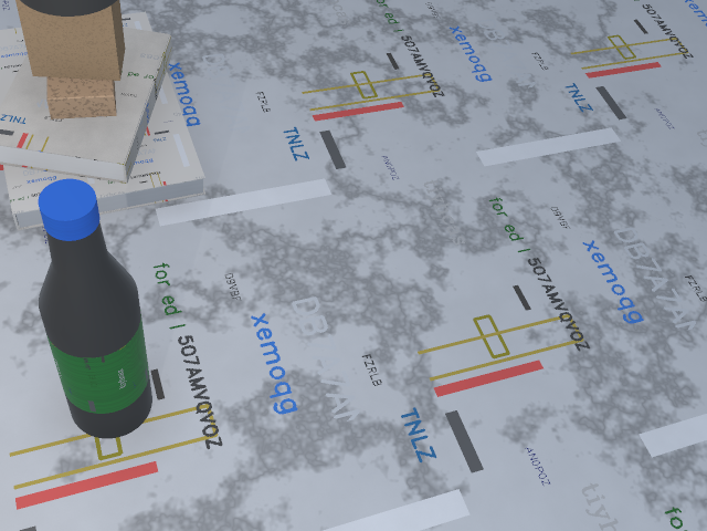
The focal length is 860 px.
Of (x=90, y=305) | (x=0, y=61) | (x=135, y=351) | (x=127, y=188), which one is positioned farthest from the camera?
(x=0, y=61)

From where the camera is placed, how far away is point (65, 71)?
0.735m

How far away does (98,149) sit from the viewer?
73.0 cm

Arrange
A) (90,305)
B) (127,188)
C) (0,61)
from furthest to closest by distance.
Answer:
(0,61) → (127,188) → (90,305)

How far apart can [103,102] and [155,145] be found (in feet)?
0.197

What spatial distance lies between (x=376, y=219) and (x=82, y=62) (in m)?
0.289

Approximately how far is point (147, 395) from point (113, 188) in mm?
207

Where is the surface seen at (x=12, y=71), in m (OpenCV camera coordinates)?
(-0.322, -0.183, 0.809)

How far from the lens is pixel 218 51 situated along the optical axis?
895mm

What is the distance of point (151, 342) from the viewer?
0.678 meters

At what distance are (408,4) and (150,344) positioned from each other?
52.3cm

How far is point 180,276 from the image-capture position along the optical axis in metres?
0.719

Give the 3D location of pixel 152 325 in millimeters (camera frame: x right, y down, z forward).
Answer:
(-161, 48, 687)

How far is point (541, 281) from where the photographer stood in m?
0.763

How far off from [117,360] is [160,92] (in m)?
0.352

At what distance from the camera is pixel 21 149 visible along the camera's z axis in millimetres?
725

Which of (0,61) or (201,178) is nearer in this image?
(201,178)

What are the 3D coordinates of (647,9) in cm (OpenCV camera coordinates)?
(35.6, -31.0, 103.5)

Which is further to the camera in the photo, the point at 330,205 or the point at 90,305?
the point at 330,205

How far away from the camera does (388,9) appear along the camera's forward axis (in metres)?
0.973

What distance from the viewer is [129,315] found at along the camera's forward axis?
0.528 metres

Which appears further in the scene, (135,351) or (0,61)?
(0,61)

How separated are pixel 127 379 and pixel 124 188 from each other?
0.734ft
